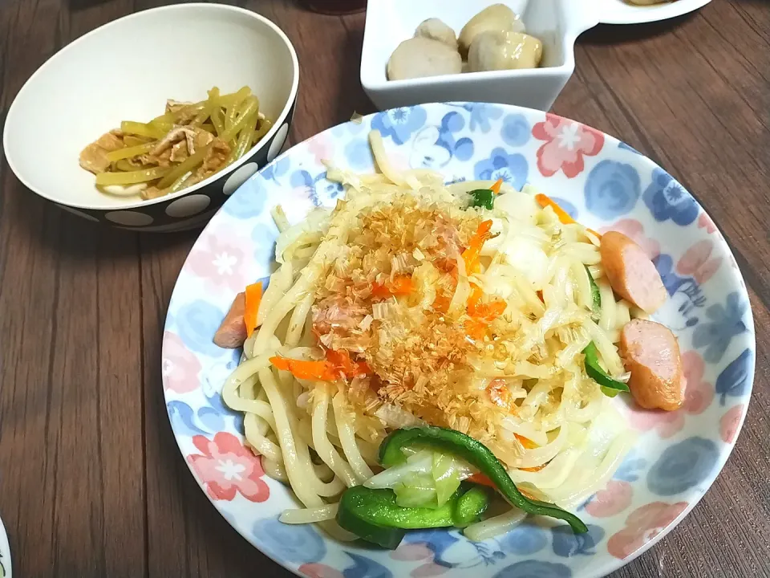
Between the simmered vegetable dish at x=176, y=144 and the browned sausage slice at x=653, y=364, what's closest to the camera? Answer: The browned sausage slice, I think.
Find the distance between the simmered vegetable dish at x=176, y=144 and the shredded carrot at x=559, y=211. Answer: I get 18.6 cm.
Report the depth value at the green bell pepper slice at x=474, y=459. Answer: The green bell pepper slice at x=474, y=459 sits about 27.0 cm away.
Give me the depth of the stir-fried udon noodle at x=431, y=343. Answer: Somewhere near 27.4 cm.
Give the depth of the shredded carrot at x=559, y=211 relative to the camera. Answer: Looks like 34.6 cm.
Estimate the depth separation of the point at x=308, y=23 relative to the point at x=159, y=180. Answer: Something like 8.9 cm.
